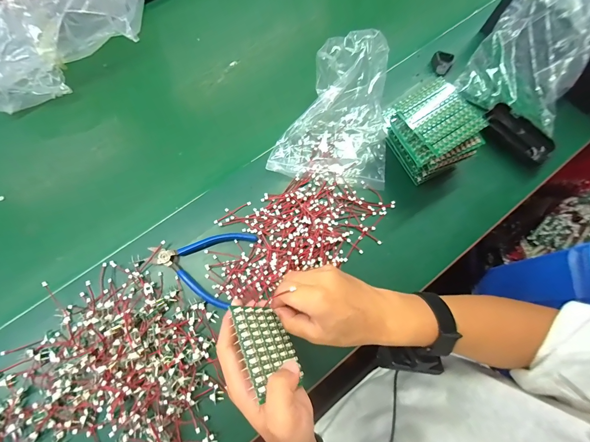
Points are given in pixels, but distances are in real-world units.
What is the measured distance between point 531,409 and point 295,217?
31.1 centimetres

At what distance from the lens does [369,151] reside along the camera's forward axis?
44.1cm

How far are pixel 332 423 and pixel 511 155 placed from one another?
19.97 inches

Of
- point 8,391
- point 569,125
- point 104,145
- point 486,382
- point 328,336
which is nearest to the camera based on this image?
point 328,336

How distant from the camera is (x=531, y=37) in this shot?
43.4 centimetres

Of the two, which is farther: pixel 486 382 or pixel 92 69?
pixel 92 69

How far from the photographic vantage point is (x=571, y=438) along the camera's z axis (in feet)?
0.71

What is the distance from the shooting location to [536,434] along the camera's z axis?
236mm

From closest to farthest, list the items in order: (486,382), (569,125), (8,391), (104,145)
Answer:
(486,382) → (8,391) → (104,145) → (569,125)

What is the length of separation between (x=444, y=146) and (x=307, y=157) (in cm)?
18.2

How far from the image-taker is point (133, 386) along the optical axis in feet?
1.10

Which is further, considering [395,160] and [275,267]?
[395,160]

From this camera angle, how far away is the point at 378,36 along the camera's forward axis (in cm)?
42.3

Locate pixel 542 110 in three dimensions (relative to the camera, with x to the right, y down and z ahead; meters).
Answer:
(0.387, -0.174, 0.449)

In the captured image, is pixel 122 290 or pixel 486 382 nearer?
pixel 486 382

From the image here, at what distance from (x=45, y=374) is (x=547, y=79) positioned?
0.80 m

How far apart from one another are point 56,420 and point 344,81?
1.860 feet

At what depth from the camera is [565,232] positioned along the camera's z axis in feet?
2.25

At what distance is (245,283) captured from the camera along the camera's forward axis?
1.253ft

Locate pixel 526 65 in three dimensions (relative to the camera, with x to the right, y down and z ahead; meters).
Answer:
(0.361, -0.243, 0.447)

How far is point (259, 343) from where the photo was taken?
0.26 meters

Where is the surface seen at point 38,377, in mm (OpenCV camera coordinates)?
(-307, 188, 345)

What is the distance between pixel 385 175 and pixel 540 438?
32.3 cm
